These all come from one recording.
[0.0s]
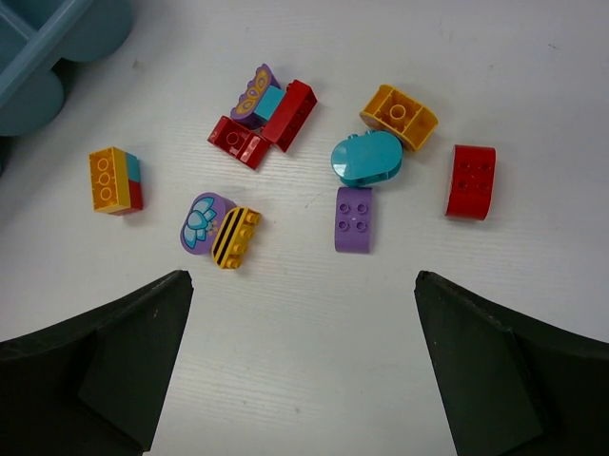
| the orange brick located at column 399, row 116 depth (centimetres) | 33 |
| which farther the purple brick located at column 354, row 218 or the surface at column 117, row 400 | purple brick located at column 354, row 218 |
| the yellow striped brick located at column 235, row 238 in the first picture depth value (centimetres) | 35 |
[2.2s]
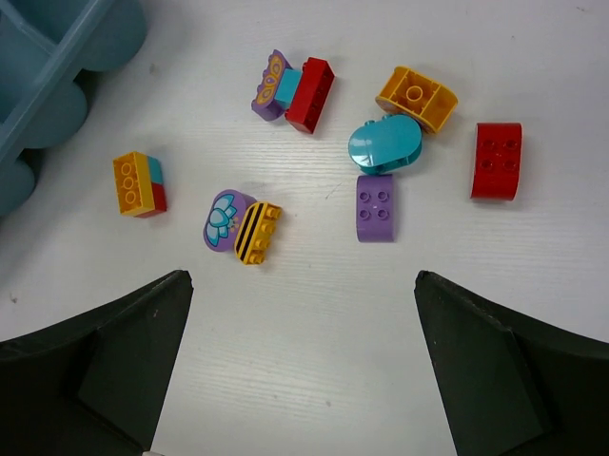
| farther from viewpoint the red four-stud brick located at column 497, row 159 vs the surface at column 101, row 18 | surface at column 101, row 18 |
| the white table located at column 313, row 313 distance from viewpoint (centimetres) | 36 |
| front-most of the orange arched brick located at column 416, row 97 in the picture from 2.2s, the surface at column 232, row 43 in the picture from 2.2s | orange arched brick located at column 416, row 97 in the picture from 2.2s |
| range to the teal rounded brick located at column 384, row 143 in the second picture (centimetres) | 32 |
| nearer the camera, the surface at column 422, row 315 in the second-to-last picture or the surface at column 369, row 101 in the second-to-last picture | surface at column 422, row 315 in the second-to-last picture |
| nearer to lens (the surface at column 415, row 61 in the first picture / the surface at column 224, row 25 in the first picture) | surface at column 415, row 61 in the first picture |
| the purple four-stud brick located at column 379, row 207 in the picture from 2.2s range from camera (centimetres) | 33 |
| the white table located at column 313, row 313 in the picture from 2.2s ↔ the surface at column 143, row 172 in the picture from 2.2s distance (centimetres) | 23 |
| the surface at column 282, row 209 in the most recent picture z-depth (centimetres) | 38 |
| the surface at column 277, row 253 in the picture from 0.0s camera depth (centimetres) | 37 |
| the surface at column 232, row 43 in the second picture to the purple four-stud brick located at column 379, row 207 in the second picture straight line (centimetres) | 25 |
